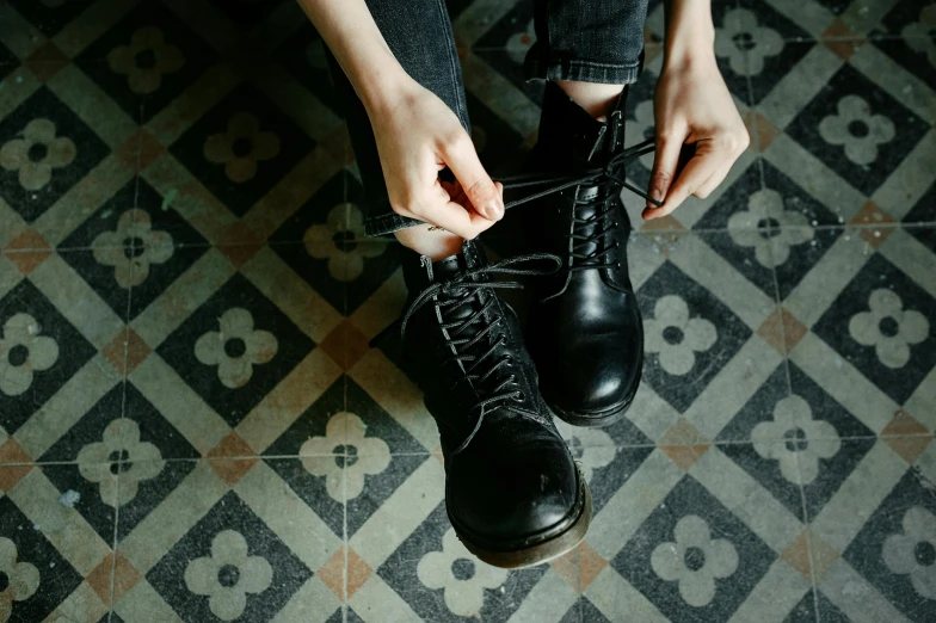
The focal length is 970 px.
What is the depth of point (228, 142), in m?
0.952
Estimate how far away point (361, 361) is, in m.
0.908
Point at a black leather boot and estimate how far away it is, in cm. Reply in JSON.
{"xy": [591, 269], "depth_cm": 83.3}
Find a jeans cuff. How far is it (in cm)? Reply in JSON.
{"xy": [582, 71], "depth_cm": 76.7}
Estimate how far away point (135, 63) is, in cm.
97.0
